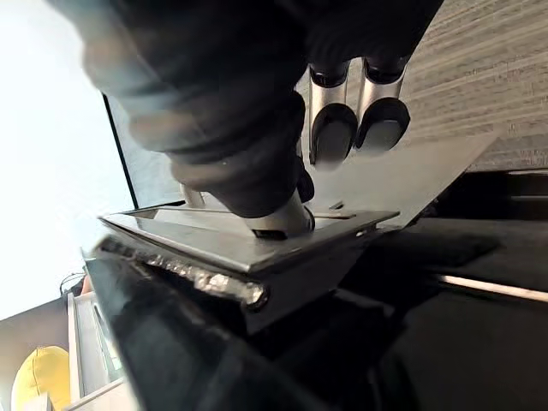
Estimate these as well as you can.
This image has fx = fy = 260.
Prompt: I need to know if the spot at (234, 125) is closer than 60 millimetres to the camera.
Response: No.

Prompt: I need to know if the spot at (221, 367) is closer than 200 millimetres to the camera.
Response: Yes.

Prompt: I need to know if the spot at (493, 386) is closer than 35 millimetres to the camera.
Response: No.

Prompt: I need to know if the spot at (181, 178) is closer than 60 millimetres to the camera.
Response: No.

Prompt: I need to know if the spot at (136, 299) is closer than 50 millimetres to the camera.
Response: No.

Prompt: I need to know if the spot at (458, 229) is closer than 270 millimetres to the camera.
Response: Yes.

